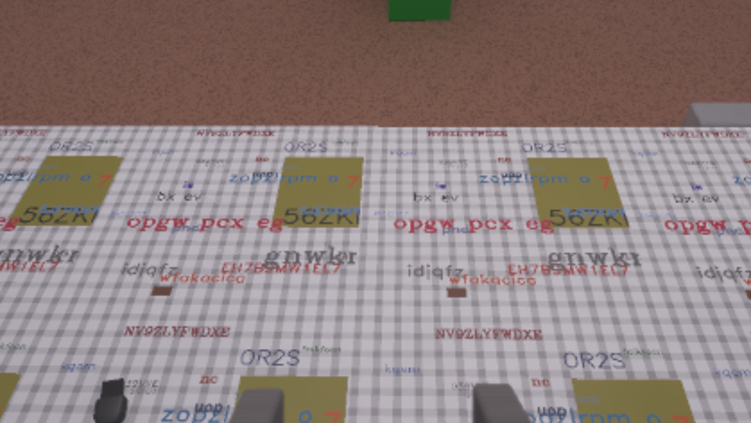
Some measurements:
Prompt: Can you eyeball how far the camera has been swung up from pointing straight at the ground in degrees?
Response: 44°.

